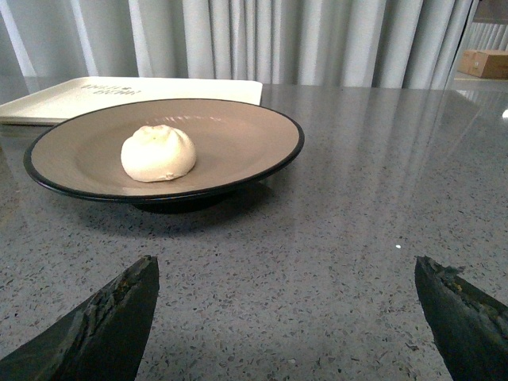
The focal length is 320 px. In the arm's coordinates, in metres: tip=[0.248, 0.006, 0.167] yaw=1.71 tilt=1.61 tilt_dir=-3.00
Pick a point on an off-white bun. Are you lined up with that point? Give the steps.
Off-white bun: pixel (159, 152)
Spot straight below the gripper: below the picture
Offset right in the picture ≈ -0.080 m
Offset up in the picture ≈ 0.143 m
Picture right, in the arm's axes = (cos(yaw), sin(yaw)) = (cos(1.71), sin(1.71)) = (-0.139, 0.990)
Picture up, in the arm's axes = (-sin(yaw), cos(yaw)) = (-0.990, -0.139)
Move = offset right × picture right + offset up × picture up = -0.080 × (-0.139, 0.990) + 0.143 × (-0.990, -0.139) = (-0.130, -0.099) m
Goal = tip + move = (0.248, 0.006) + (-0.130, -0.099) = (0.118, -0.093) m
Length of the move = √((-0.130)² + (-0.099)²) = 0.163 m
Lined up (within 0.02 m)? 0.163 ≥ 0.02, so no
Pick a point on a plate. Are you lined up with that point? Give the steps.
Plate: pixel (244, 140)
Spot straight below the gripper: below the picture
Offset right in the picture ≈ -0.021 m
Offset up in the picture ≈ 0.226 m
Picture right, in the arm's axes = (cos(yaw), sin(yaw)) = (cos(1.71), sin(1.71)) = (-0.139, 0.990)
Picture up, in the arm's axes = (-sin(yaw), cos(yaw)) = (-0.990, -0.139)
Move = offset right × picture right + offset up × picture up = -0.021 × (-0.139, 0.990) + 0.226 × (-0.990, -0.139) = (-0.221, -0.052) m
Goal = tip + move = (0.248, 0.006) + (-0.221, -0.052) = (0.027, -0.046) m
Length of the move = √((-0.221)² + (-0.052)²) = 0.227 m
Lined up (within 0.02 m)? 0.227 ≥ 0.02, so no
